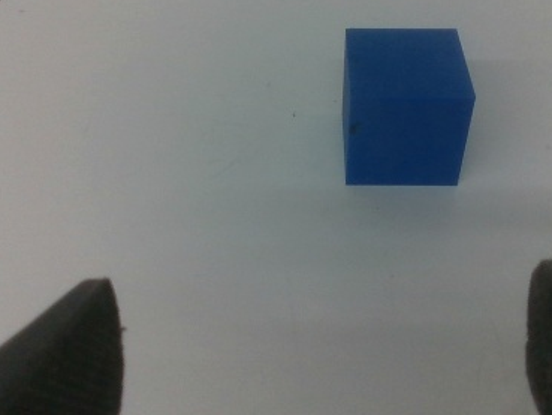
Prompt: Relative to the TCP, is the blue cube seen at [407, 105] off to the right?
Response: Yes.

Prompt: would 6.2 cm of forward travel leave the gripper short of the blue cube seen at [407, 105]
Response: Yes.

